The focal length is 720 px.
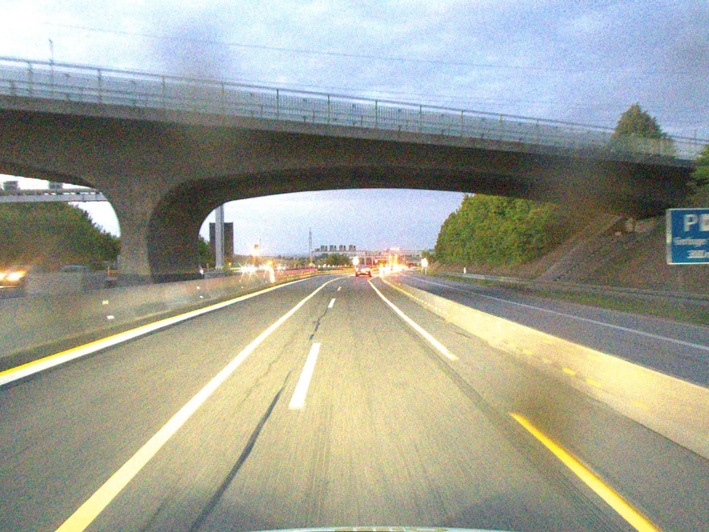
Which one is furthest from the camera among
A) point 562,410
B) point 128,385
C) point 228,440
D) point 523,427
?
point 128,385

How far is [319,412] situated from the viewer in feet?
24.1

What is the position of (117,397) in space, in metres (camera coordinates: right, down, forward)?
(-2.65, 1.40, 7.97)

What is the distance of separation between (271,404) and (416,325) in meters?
9.99

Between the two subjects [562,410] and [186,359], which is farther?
[186,359]

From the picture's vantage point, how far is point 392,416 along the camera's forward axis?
23.6 ft

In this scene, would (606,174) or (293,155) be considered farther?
(606,174)

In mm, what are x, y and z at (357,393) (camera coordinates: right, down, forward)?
(33, 1433, 8465)

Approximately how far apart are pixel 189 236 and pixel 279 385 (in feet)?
99.4

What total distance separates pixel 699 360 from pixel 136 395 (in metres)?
8.78

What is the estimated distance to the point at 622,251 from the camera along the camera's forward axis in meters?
44.3

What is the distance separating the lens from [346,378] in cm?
949

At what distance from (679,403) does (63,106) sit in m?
26.0

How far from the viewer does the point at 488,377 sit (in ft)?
31.9

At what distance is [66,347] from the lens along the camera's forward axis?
1235 centimetres

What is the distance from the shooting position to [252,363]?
1079 cm

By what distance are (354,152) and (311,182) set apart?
7060 mm

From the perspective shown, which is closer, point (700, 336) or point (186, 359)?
point (186, 359)

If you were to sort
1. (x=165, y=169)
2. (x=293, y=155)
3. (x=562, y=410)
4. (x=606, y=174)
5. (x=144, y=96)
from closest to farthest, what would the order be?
(x=562, y=410) → (x=144, y=96) → (x=165, y=169) → (x=293, y=155) → (x=606, y=174)

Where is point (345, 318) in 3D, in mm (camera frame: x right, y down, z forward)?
(-236, 1362, 19696)

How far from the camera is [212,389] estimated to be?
28.2 ft

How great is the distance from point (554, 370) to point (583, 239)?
49.5 m

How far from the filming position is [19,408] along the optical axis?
7.33 metres
